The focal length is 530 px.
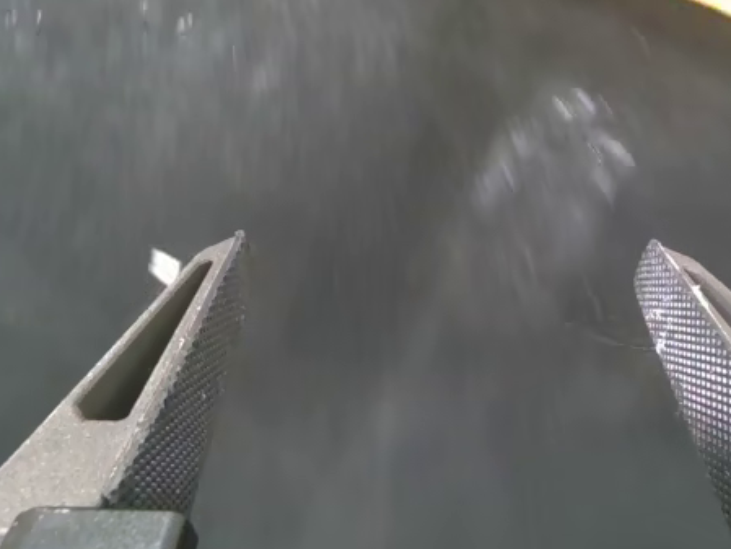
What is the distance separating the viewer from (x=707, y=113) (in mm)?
261

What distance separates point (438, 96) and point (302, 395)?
0.174 metres

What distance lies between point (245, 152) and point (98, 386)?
0.232 metres

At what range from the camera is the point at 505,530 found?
235 mm

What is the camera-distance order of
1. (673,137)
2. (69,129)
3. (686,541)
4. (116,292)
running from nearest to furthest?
(686,541) → (673,137) → (116,292) → (69,129)

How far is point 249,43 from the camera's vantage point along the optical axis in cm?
31.6

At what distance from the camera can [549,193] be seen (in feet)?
0.873

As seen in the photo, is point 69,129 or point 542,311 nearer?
point 542,311

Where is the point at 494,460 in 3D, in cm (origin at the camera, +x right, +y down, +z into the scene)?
(6.1, 8.7, 24.2)

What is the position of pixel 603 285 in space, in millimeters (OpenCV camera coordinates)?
(117, 6, 251)

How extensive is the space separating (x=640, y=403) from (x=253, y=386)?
18.9 cm

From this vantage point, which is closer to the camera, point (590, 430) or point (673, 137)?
point (590, 430)

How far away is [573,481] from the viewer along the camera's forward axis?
23.4 centimetres

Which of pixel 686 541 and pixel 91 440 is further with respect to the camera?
pixel 686 541

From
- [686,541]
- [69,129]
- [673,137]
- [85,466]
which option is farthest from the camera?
[69,129]

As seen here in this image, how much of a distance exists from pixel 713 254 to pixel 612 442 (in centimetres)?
10.5

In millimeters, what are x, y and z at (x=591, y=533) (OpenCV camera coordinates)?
(102, 116, 227)

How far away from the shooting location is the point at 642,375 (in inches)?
9.36

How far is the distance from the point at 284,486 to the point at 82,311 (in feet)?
0.486

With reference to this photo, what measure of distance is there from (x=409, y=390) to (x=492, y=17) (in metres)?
0.209

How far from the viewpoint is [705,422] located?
9.4cm

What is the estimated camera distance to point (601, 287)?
0.251 meters

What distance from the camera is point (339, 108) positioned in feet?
0.976
